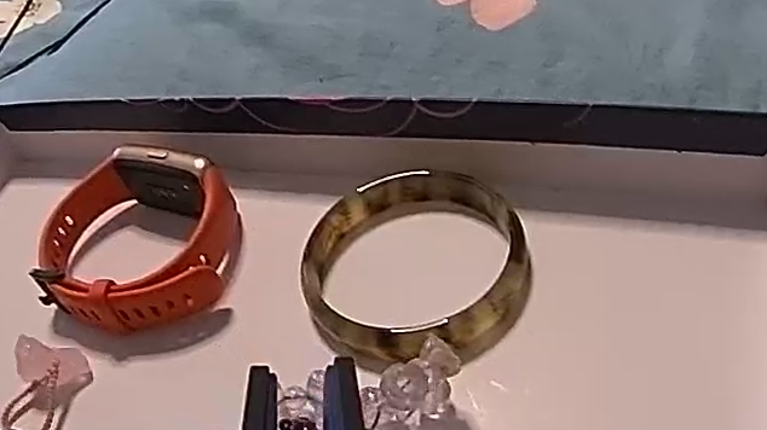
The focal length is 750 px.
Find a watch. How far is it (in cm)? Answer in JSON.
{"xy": [165, 179], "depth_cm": 23.8}
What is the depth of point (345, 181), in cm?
23.3
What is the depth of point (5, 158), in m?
0.31
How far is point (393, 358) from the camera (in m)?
0.18
